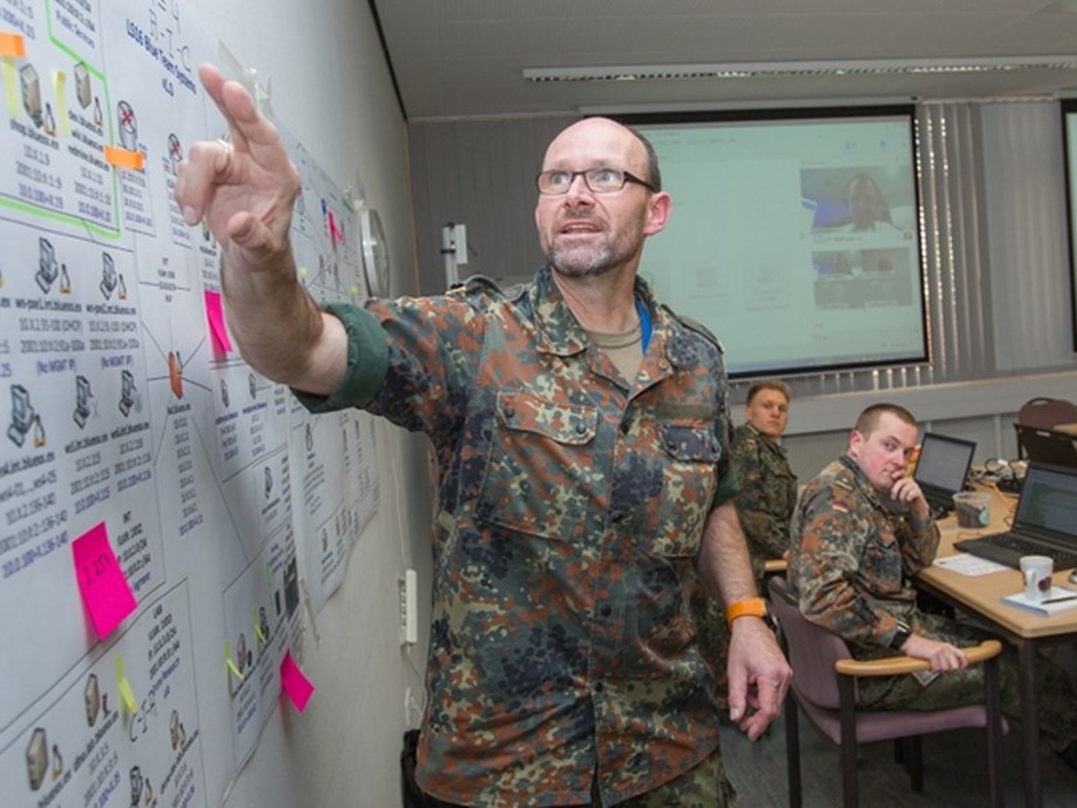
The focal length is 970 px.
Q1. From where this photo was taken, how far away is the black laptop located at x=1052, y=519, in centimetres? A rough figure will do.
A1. ~238 cm.

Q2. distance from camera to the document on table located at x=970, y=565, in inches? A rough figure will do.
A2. ~89 in.

